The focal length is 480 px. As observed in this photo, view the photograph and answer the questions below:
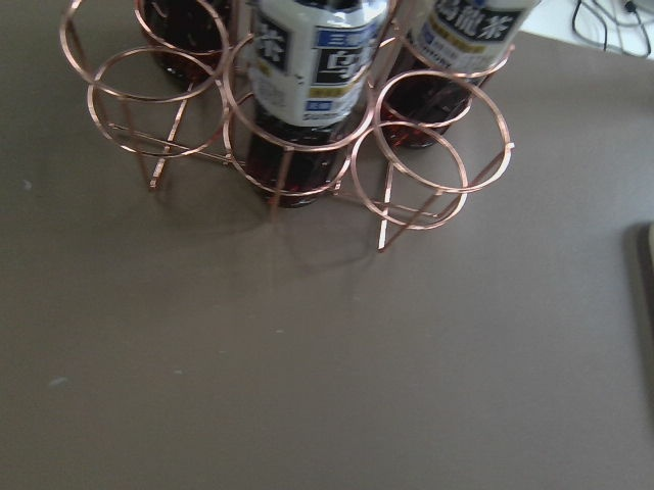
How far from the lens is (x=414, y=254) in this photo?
40.1 centimetres

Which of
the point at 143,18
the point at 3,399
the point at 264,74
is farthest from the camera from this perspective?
the point at 143,18

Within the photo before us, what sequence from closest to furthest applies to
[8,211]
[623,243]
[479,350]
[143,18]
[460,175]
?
[8,211] → [143,18] → [479,350] → [460,175] → [623,243]

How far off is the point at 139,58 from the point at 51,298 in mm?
208

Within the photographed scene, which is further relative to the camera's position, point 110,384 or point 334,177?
point 334,177

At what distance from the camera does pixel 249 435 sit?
1.024ft

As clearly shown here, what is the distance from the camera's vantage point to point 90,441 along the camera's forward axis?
0.937 feet

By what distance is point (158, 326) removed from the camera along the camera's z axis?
321 mm

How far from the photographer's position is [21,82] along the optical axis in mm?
356

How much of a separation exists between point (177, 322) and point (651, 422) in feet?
1.32

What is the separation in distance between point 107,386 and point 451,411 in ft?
0.79

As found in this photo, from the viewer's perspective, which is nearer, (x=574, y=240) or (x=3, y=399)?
(x=3, y=399)

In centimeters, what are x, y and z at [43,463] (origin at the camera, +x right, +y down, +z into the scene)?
(-16.5, 12.6, 27.5)

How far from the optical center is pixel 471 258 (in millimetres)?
416

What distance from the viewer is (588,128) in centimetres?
52.8

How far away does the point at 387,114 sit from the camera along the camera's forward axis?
390 millimetres

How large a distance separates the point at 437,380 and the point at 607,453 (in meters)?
0.16

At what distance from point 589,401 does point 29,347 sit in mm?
420

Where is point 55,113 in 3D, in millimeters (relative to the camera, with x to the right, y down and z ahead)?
(-203, -100, 354)

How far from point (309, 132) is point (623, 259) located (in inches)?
14.24

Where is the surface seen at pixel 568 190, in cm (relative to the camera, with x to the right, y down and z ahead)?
(24.5, -5.8, 48.2)

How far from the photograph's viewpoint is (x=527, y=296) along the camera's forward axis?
418 millimetres

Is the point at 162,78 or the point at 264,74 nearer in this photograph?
the point at 264,74
